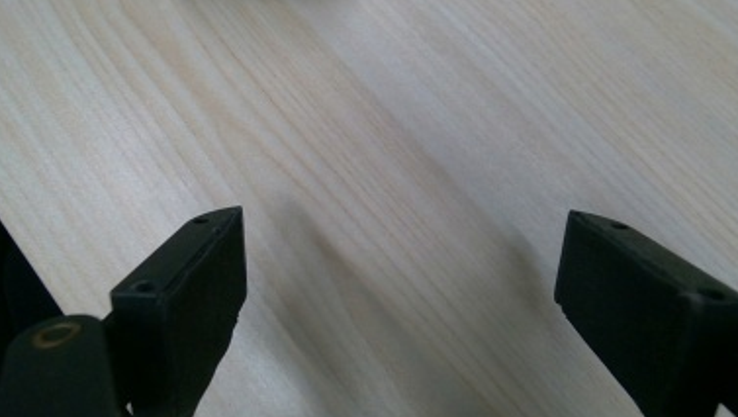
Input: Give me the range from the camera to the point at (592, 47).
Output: The point at (592, 47) sits about 12.0 centimetres away.
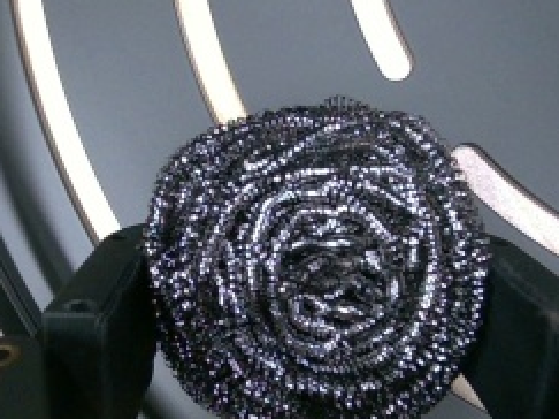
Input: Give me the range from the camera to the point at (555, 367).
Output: The point at (555, 367) sits about 6.6 centimetres away.
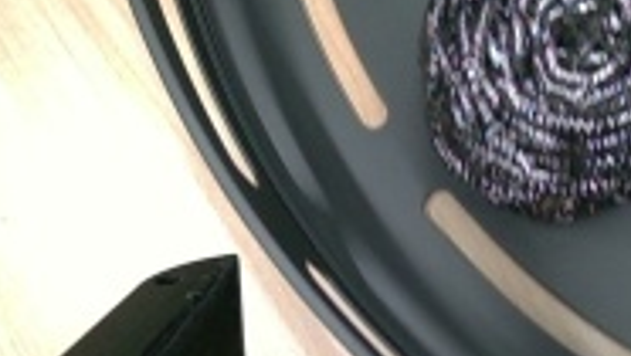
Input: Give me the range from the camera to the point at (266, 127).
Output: The point at (266, 127) sits about 18.8 centimetres away.
